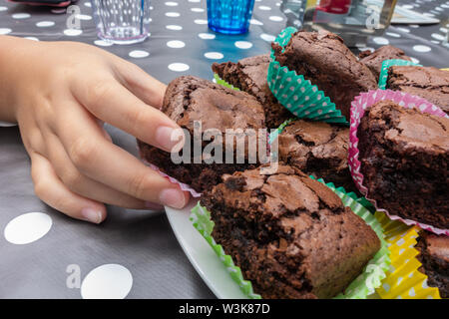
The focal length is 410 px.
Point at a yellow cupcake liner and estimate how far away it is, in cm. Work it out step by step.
Location: (403, 263)
Edge pixels: (382, 212), (412, 298)
Apparent size = √((412 - 382)² + (298 - 212)²) = 91 px
Real size ≈ 3.2 cm
Depth = focal length × real size / apparent size = 410 × 3.2 / 91 = 14.4 cm
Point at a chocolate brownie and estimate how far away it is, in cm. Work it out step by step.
Location: (288, 233)
Edge pixels: (207, 191), (362, 269)
Apparent size = √((362 - 207)² + (269 - 191)²) = 174 px
Real size ≈ 5.7 cm
Depth = focal length × real size / apparent size = 410 × 5.7 / 174 = 13.4 cm
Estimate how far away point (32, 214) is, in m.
0.170
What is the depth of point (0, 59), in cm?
20.0
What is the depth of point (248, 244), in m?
0.138
